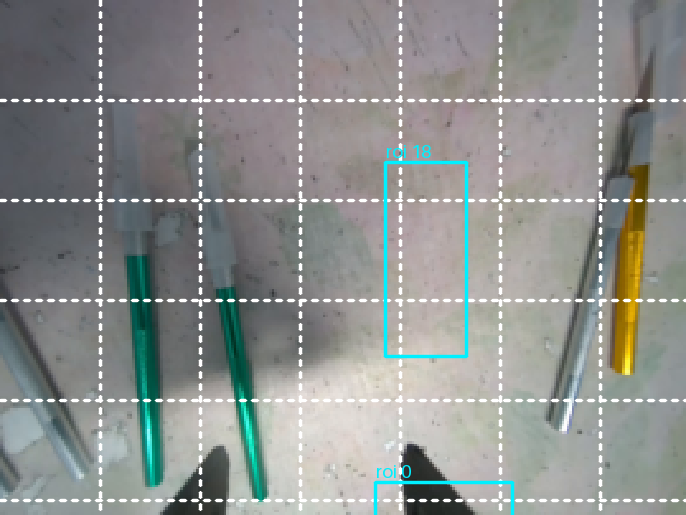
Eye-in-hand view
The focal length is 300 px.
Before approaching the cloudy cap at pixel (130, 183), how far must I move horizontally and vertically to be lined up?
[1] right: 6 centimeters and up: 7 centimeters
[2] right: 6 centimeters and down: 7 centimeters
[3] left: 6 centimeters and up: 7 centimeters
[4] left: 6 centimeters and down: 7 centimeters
3
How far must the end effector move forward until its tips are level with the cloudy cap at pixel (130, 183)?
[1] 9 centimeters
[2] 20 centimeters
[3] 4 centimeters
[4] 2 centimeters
3
